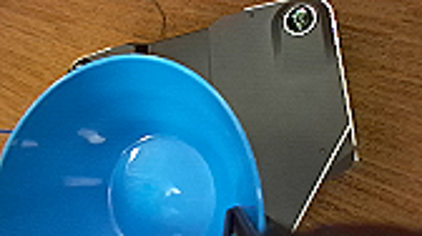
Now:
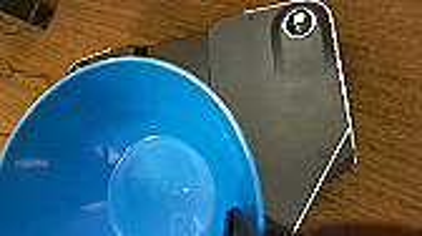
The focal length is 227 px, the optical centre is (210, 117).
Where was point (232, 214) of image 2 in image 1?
on the gripper
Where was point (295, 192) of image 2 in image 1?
[289, 211]
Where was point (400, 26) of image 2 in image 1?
[400, 36]
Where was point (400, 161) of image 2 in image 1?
[397, 174]
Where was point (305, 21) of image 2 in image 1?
moved
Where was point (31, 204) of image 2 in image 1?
out of view
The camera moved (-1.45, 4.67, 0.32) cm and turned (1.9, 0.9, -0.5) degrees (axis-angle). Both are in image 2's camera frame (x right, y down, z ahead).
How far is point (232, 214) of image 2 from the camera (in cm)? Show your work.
In image 1: it moves with the camera, so can't triangulate
Estimated depth ≈ 10.8 cm
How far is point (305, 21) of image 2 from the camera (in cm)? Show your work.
In image 1: it moved, so can't triangulate
Estimated depth ≈ 39.9 cm
